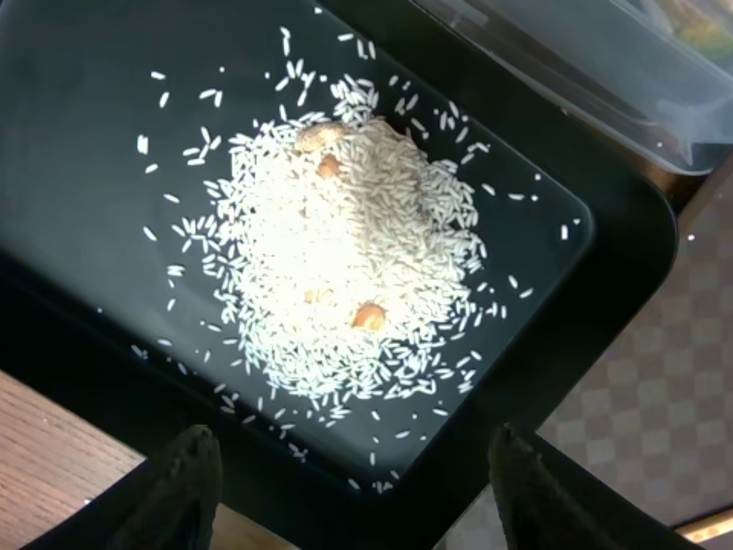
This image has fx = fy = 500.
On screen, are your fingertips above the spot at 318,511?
yes
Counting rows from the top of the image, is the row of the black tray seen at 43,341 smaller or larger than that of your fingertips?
smaller
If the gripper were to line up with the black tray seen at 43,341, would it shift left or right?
left
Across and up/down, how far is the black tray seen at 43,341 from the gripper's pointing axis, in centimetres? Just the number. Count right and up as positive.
-12.6, -4.2
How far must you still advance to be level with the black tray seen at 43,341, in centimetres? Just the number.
9.9
